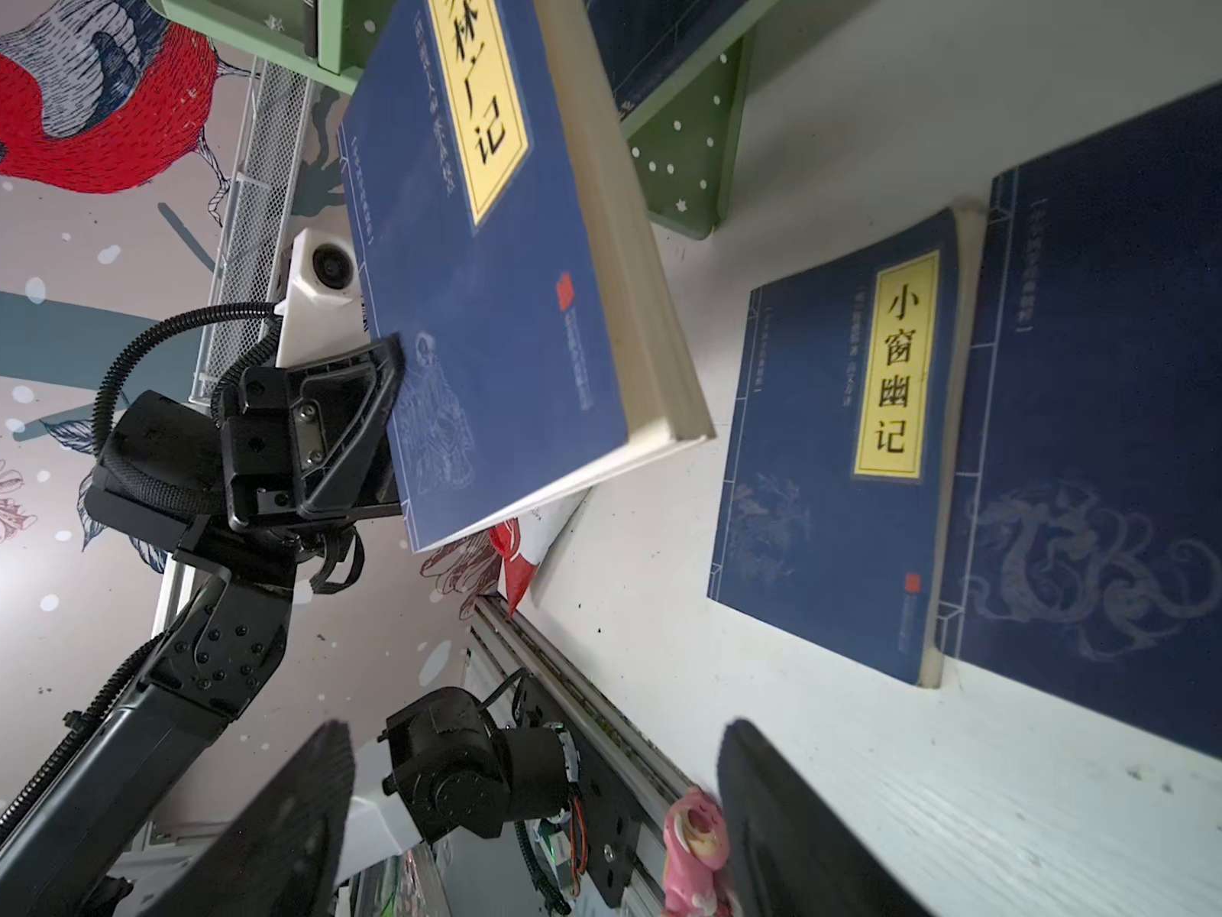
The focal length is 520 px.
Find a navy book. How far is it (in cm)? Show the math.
Position in the image: (1106, 590)
Edge pixels: (1106, 131), (1106, 714)
Apparent size = 714 - 131 = 583 px
Actual size ≈ 18.6 cm
Distance from the camera = focal length × actual size / apparent size = 520 × 18.6 / 583 = 16.6 cm
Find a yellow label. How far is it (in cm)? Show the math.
Position in the image: (892, 418)
Edge pixels: (886, 476), (908, 261)
Apparent size = √((908 - 886)² + (476 - 261)²) = 216 px
Actual size ≈ 9.2 cm
Distance from the camera = focal length × actual size / apparent size = 520 × 9.2 / 216 = 22.1 cm
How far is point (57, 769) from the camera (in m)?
0.299
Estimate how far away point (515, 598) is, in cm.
53.6
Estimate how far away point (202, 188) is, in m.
0.591
